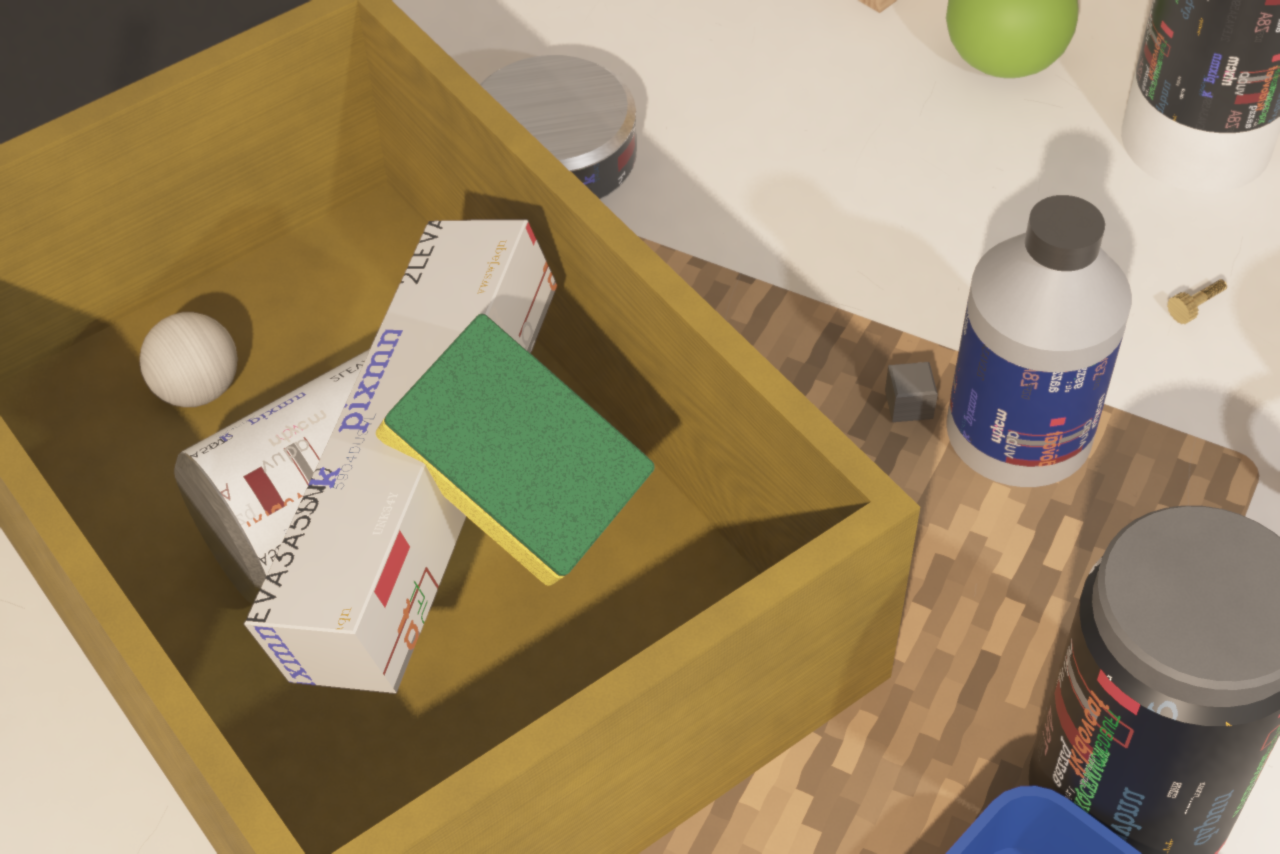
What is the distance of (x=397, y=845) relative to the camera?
613 millimetres

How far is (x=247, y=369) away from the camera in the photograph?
890mm

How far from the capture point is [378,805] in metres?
0.751

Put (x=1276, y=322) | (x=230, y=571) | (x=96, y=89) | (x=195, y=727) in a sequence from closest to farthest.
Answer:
(x=195, y=727) < (x=230, y=571) < (x=1276, y=322) < (x=96, y=89)

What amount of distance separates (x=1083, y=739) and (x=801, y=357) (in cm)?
27.3

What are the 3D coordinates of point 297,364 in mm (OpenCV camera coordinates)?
(-160, -29, 892)

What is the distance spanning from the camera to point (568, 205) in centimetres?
78.9

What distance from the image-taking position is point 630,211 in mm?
955

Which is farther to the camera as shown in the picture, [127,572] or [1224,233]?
[1224,233]

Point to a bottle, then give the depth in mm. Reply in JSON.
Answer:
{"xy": [1038, 347], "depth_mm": 774}

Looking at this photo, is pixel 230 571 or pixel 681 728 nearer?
pixel 681 728

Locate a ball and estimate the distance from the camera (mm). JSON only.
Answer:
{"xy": [188, 359], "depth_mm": 846}

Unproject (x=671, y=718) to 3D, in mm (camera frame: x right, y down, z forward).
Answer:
(11, 103, 677)

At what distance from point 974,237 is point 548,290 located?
9.91 inches

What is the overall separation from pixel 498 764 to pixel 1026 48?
517mm

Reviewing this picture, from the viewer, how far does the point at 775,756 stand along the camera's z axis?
0.764 meters

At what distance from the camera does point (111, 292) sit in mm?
895

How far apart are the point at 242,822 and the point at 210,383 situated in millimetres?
284

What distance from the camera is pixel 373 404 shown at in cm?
73.0
